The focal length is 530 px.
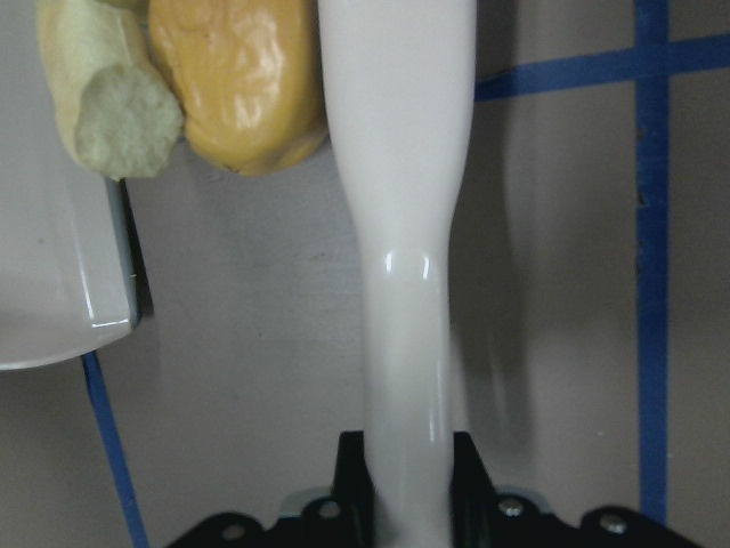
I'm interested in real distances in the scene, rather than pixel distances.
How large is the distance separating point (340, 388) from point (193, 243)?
8.5 centimetres

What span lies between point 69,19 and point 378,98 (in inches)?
3.36

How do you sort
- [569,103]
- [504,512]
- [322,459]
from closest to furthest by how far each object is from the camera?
[504,512]
[569,103]
[322,459]

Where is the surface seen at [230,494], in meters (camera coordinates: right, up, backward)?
(-0.063, -0.103, -0.248)

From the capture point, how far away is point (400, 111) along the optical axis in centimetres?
12.7

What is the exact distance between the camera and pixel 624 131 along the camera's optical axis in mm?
173

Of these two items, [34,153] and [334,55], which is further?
[34,153]

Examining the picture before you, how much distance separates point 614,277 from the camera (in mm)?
186

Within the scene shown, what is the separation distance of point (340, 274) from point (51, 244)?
127 millimetres

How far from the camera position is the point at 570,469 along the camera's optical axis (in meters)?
0.21

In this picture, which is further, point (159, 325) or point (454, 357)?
point (159, 325)

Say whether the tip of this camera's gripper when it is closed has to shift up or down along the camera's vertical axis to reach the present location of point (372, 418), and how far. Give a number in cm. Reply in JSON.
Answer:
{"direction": "up", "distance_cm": 2.1}

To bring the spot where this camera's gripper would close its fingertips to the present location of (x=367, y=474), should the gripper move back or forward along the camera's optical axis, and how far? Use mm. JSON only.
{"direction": "back", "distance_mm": 25}

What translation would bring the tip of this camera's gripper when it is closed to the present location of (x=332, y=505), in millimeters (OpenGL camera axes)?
(-20, 8, 46)

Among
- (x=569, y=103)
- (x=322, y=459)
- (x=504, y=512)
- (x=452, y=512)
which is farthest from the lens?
(x=322, y=459)

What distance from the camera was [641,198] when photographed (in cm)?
17.7

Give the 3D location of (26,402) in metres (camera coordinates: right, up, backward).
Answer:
(-0.168, -0.063, -0.261)

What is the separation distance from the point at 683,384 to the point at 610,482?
0.05 metres

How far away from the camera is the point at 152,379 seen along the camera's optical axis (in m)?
0.24

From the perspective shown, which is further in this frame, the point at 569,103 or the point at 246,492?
the point at 246,492

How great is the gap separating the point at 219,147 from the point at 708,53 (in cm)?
15.1

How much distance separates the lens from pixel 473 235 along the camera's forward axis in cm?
19.2

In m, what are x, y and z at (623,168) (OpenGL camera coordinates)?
(0.086, 0.036, -0.176)

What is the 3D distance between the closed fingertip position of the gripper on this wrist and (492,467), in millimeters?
70

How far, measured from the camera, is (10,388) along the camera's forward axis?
0.26 meters

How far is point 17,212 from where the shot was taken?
0.23m

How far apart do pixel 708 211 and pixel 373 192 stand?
0.390 ft
